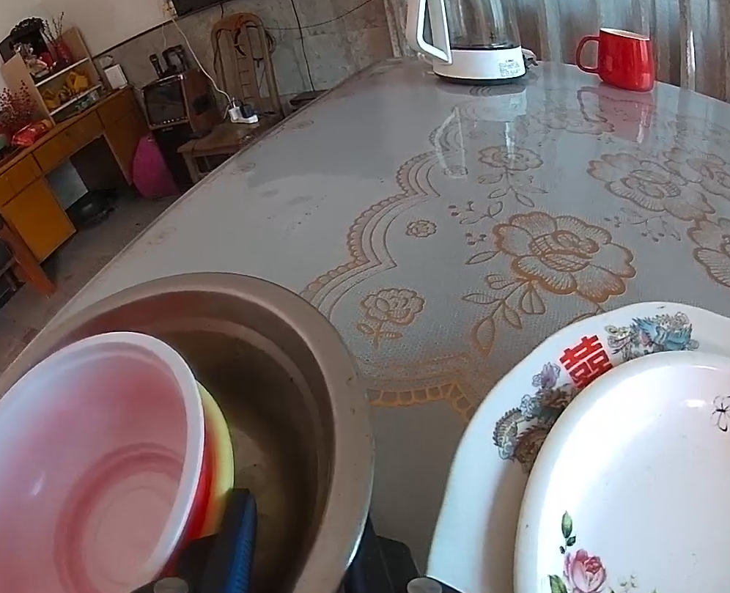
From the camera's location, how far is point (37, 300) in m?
1.999

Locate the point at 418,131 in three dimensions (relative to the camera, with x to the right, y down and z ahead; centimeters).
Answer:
(5.7, -16.7, 43.3)

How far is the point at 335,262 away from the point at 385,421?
0.121m

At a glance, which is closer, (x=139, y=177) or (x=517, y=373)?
(x=517, y=373)

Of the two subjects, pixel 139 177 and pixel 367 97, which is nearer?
pixel 367 97

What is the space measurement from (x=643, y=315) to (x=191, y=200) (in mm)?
381

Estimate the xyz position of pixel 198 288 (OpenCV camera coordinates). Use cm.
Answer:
(-6.1, -0.4, 15.9)

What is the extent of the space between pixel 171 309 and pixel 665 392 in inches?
7.41

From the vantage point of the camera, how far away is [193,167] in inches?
79.36

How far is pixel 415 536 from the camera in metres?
0.141

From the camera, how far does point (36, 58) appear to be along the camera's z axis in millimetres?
2037

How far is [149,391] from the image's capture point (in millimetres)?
137

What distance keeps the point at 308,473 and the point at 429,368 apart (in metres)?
0.093

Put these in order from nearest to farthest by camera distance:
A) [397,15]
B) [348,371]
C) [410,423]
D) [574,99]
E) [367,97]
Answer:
[348,371], [410,423], [574,99], [367,97], [397,15]

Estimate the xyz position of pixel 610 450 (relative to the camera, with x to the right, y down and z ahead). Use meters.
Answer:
(0.084, 0.046, 0.129)

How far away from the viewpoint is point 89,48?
2257 mm

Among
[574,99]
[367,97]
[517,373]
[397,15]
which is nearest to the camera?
[517,373]

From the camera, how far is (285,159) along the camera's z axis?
16.88 inches

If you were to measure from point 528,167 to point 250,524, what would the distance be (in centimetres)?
34.1

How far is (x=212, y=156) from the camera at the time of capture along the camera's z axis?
2.103 m

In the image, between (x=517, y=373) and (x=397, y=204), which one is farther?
(x=397, y=204)

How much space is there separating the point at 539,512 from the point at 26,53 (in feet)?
10.784

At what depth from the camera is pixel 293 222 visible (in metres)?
0.323
